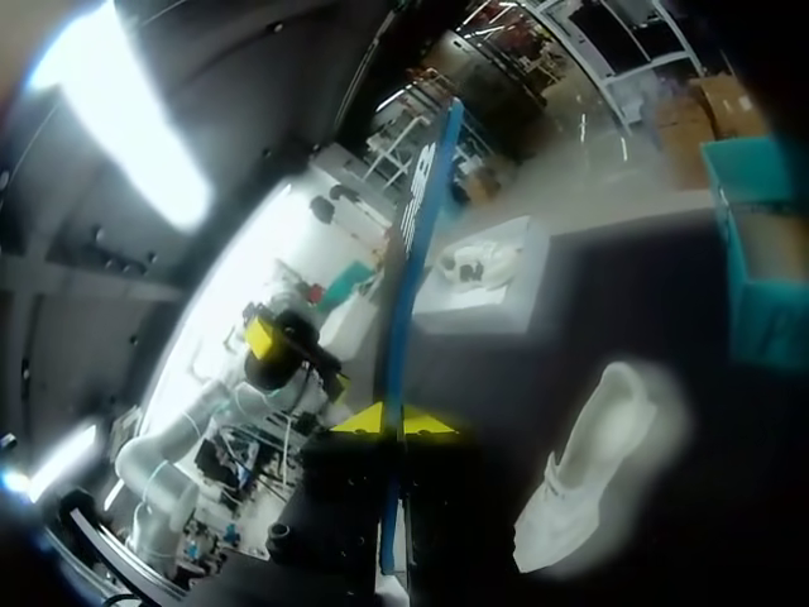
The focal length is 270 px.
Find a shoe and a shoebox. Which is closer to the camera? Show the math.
Shoe: pixel (484, 264), depth ≈ 68.4 cm
Shoebox: pixel (448, 310), depth ≈ 61.2 cm
Compare the depths: 61.2 < 68.4
Closer to the camera: shoebox
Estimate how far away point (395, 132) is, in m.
3.659
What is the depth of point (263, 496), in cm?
308.9
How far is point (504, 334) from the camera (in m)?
0.557
